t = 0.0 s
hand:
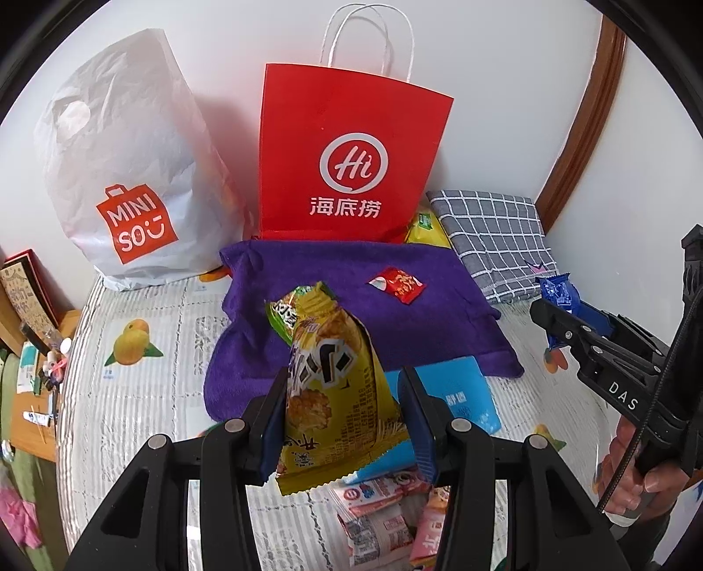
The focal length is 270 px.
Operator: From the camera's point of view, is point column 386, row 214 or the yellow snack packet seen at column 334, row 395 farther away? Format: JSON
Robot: {"estimate": "point column 386, row 214"}
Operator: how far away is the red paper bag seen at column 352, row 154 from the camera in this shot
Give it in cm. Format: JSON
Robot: {"estimate_cm": 28}
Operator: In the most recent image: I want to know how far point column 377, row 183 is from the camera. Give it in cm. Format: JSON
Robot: {"estimate_cm": 32}
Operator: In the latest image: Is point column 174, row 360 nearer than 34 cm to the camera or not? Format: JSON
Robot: {"estimate": true}
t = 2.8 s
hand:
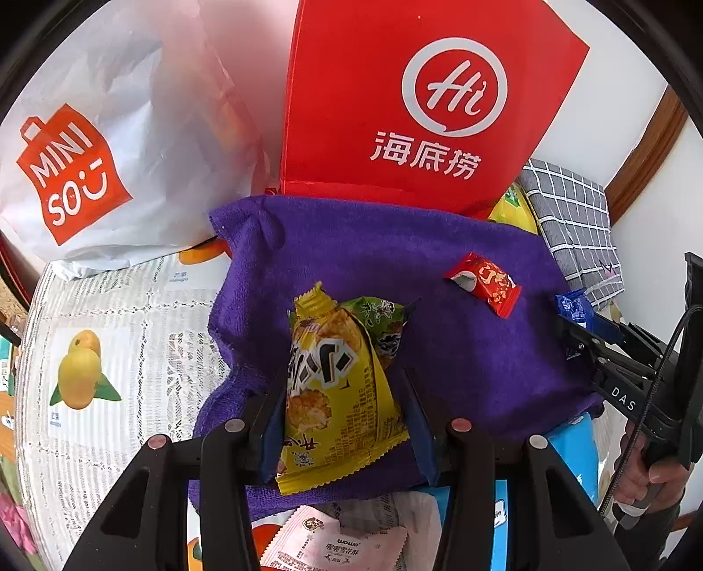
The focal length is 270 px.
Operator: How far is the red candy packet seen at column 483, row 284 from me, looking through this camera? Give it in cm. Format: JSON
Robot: {"estimate_cm": 22}
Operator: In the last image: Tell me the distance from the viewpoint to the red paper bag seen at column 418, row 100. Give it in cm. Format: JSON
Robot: {"estimate_cm": 14}
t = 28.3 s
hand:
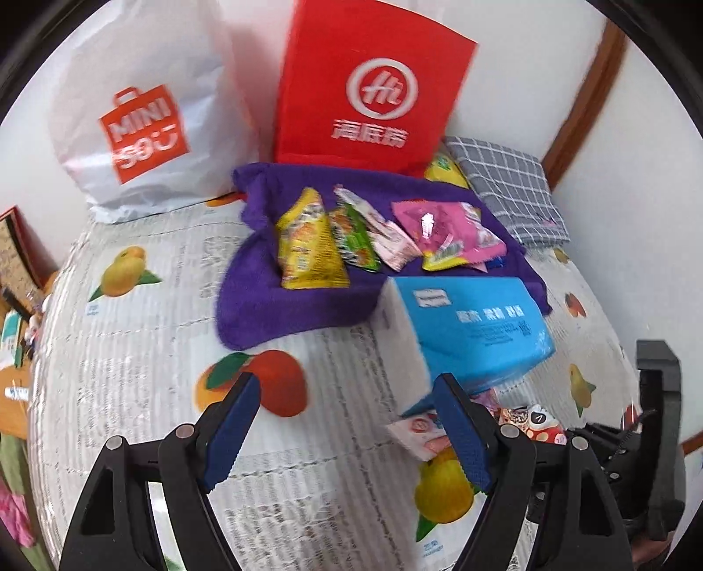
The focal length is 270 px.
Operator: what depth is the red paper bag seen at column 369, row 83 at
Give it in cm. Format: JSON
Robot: {"estimate_cm": 23}
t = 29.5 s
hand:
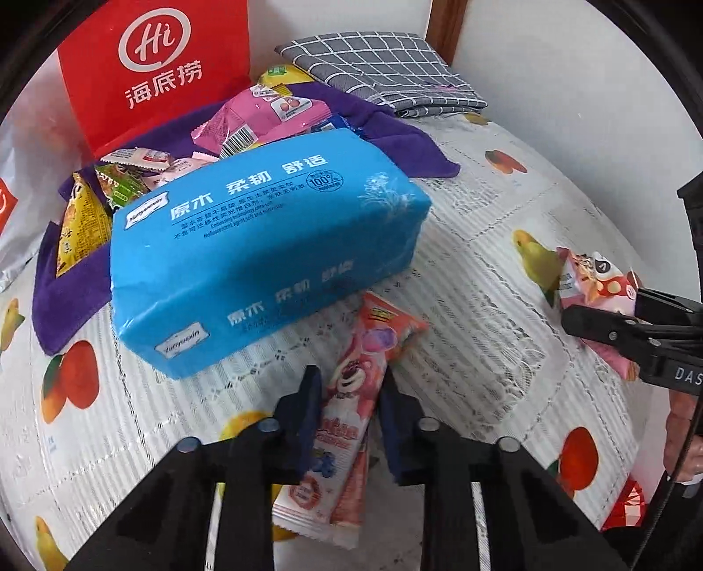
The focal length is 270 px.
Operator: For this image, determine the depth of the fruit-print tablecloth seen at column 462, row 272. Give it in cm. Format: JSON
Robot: {"estimate_cm": 17}
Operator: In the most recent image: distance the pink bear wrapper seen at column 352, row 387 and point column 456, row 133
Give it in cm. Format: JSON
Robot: {"estimate_cm": 36}
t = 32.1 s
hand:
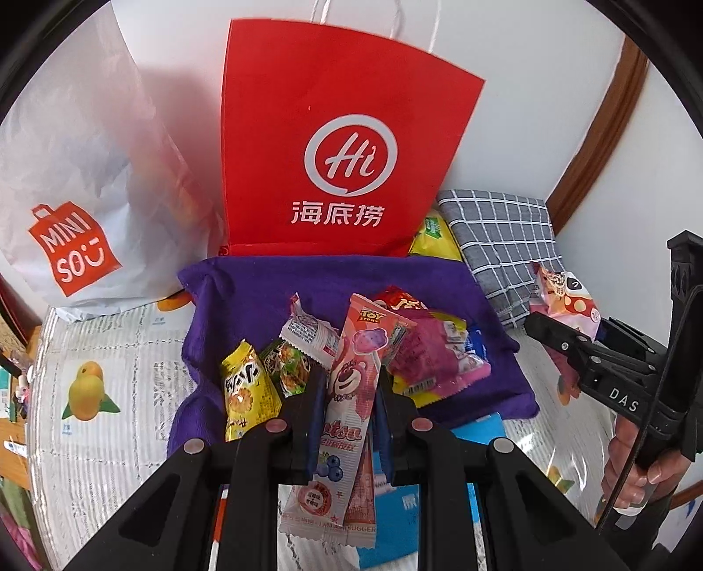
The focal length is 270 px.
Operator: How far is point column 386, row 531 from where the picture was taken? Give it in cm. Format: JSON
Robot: {"estimate_cm": 13}
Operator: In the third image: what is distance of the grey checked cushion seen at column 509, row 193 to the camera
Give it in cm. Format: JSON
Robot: {"estimate_cm": 42}
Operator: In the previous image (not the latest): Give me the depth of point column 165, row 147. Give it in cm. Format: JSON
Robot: {"estimate_cm": 22}
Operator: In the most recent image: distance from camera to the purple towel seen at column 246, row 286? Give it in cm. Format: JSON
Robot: {"estimate_cm": 28}
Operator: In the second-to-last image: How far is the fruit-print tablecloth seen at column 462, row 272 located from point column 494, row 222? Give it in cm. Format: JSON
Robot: {"estimate_cm": 8}
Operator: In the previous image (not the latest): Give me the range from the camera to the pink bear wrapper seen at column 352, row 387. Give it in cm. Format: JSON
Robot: {"estimate_cm": 11}
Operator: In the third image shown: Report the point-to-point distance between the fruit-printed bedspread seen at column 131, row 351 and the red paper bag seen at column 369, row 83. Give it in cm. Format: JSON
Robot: {"estimate_cm": 36}
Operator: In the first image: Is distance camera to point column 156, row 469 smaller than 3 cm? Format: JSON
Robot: {"estimate": false}
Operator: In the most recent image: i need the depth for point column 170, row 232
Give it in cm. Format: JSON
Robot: {"estimate_cm": 20}
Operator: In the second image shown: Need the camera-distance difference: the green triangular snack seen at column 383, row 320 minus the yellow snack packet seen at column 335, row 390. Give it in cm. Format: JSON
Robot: {"estimate_cm": 5}
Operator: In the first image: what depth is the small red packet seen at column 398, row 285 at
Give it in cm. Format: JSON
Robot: {"estimate_cm": 36}
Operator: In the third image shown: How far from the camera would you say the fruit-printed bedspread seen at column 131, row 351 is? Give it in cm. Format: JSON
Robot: {"estimate_cm": 16}
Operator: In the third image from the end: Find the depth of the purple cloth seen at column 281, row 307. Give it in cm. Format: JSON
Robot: {"estimate_cm": 19}
